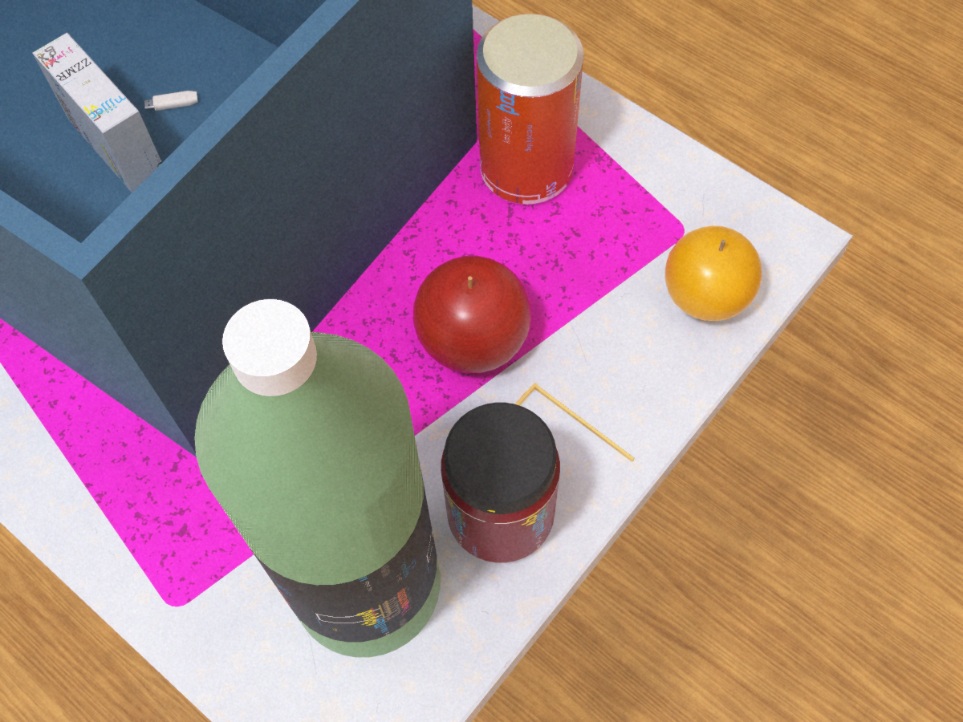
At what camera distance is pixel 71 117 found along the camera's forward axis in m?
0.80

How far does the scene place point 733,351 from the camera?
2.378 ft

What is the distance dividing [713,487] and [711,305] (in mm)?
928

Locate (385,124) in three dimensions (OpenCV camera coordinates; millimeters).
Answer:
(-58, -142, 670)

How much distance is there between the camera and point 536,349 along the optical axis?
72.8cm

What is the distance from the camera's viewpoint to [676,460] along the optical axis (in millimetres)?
708

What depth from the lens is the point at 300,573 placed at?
48.9 cm

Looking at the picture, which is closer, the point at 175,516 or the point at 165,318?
the point at 165,318

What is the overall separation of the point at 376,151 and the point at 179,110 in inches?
8.60

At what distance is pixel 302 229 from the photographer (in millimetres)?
650

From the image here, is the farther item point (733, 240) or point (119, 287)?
point (733, 240)

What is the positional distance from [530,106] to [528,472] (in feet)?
0.77

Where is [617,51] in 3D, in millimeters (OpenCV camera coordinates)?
(237, -540, 1944)

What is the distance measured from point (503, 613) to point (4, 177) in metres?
0.47

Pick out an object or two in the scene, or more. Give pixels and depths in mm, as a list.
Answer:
- box (99, 111): 727 mm
- hex key (574, 417): 703 mm

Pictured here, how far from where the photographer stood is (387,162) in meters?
0.70

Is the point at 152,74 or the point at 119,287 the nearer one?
the point at 119,287

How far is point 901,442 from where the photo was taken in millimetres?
1606
